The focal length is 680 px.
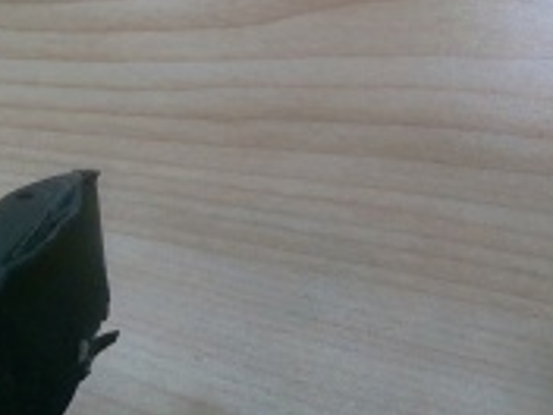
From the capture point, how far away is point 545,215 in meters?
0.132

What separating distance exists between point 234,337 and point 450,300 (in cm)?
4.1

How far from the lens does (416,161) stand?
0.144m

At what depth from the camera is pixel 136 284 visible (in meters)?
0.138

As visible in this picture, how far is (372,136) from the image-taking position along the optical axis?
15.0cm

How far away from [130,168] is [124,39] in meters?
0.045

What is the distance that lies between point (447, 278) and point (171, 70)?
88mm

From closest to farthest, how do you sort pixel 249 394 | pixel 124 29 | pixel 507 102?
1. pixel 249 394
2. pixel 507 102
3. pixel 124 29

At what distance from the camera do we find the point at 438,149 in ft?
0.477

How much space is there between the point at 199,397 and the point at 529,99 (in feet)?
0.312

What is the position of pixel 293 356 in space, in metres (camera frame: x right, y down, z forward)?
(0.003, 0.027, 0.124)

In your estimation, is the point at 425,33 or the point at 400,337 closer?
the point at 400,337

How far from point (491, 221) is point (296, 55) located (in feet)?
0.216

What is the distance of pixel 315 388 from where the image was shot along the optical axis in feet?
0.392

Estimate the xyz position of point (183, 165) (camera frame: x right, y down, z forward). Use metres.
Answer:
(-0.020, -0.010, 0.153)

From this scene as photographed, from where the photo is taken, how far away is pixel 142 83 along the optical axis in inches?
6.70

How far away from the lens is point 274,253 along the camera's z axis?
137 mm

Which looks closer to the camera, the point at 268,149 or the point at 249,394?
the point at 249,394

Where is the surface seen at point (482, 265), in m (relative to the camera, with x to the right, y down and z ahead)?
(0.039, 0.011, 0.128)

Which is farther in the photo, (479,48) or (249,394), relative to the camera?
(479,48)

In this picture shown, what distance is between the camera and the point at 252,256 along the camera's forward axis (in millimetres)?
137

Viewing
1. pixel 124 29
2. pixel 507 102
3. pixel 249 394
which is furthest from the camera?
pixel 124 29

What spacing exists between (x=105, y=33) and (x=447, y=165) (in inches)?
3.89
